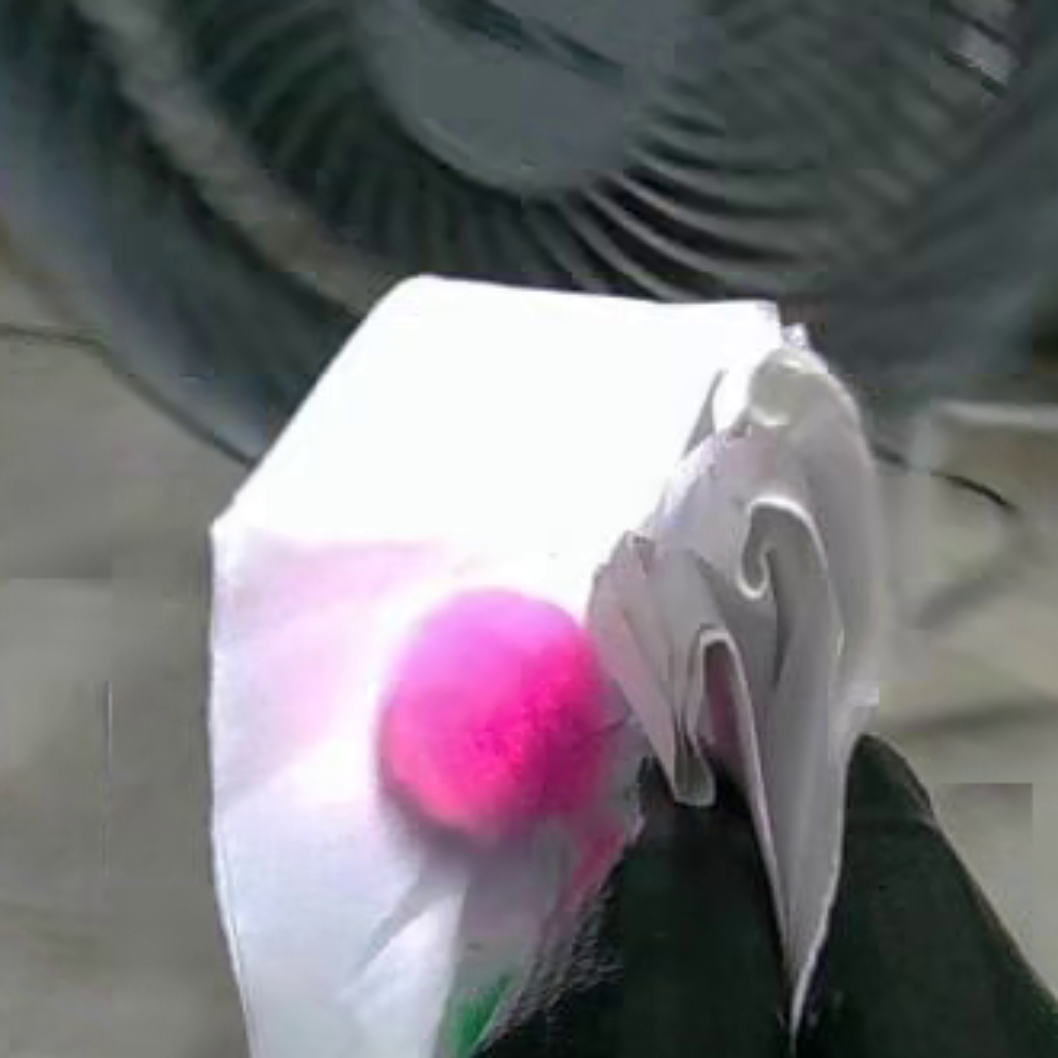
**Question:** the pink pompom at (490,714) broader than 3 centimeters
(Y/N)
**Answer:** N

